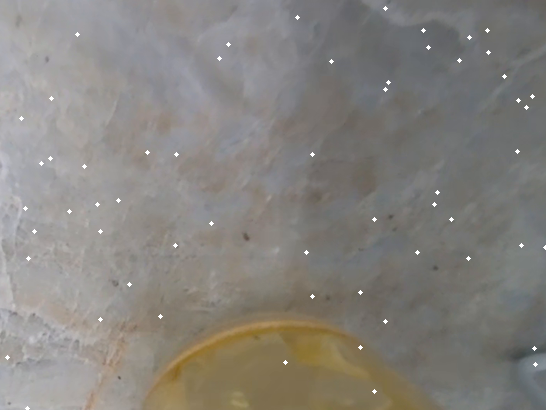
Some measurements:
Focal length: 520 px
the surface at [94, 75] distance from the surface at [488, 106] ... 0.08 m
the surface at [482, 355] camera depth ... 0.16 m
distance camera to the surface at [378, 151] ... 0.13 m
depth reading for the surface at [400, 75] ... 0.13 m
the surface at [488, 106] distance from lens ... 0.14 m
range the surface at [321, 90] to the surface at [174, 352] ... 0.07 m
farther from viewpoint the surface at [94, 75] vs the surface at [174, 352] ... the surface at [174, 352]
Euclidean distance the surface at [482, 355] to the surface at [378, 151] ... 0.07 m
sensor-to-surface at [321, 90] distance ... 0.12 m
